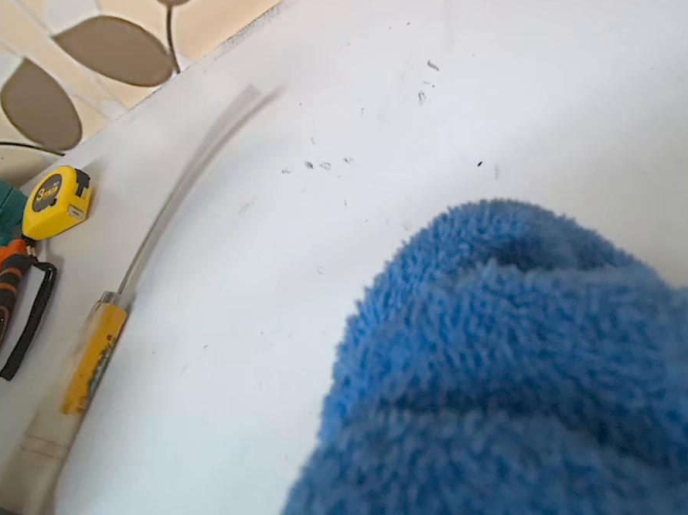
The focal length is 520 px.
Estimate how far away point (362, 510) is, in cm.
6.2
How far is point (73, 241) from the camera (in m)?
0.438
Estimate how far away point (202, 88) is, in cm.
47.2
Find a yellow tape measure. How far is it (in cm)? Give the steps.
Position in the image: (58, 204)
Edges: (50, 236), (67, 166)
Span in pixels = sqrt((67 - 50)**2 + (236 - 166)**2) = 72 px
Real span ~ 5.8 cm
Depth = focal length * real span / span in pixels = 520 * 5.8 / 72 = 41.9 cm
